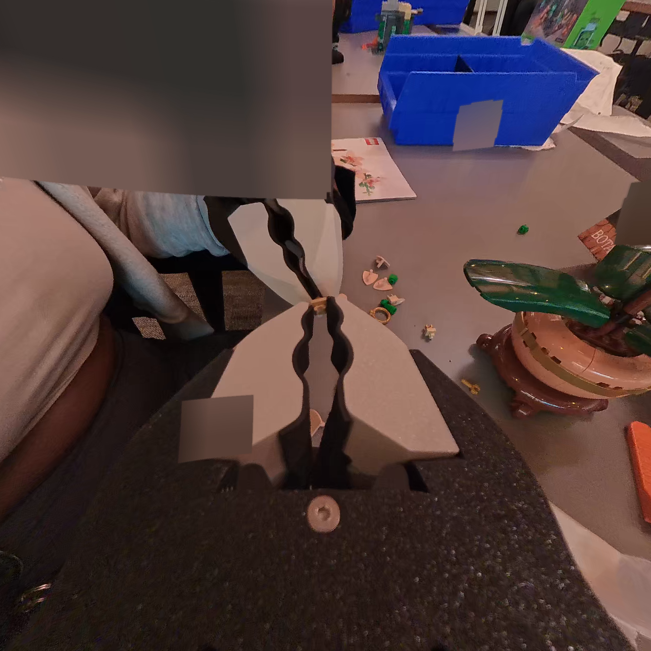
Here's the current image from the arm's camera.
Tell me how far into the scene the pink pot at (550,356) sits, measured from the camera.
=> 16.7 centimeters
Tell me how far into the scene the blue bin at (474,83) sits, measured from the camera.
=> 40.7 centimeters
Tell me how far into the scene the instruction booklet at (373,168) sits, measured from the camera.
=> 43.1 centimeters
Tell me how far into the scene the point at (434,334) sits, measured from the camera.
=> 24.6 centimeters
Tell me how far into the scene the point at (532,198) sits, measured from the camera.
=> 39.1 centimeters
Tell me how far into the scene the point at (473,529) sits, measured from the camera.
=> 4.7 centimeters
